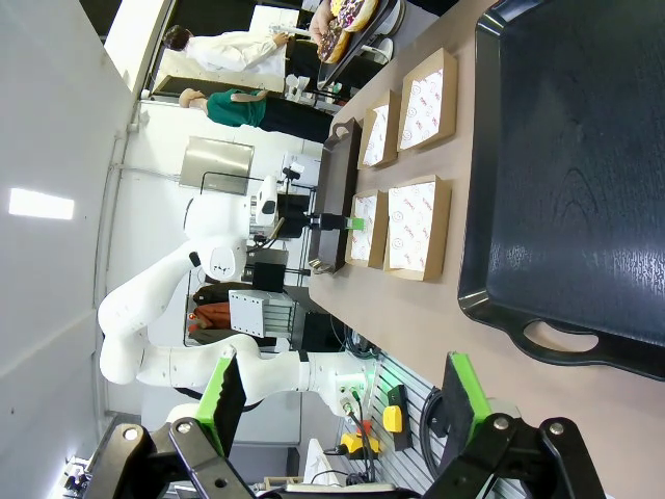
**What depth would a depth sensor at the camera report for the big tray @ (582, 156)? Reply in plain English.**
The camera sees the big tray @ (582, 156) at a depth of 0.28 m.

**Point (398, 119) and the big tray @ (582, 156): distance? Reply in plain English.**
The estimated distance from the big tray @ (582, 156) to point (398, 119) is 0.44 m.

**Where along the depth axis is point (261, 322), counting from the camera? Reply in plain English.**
The estimated depth of point (261, 322) from the camera is 2.06 m.

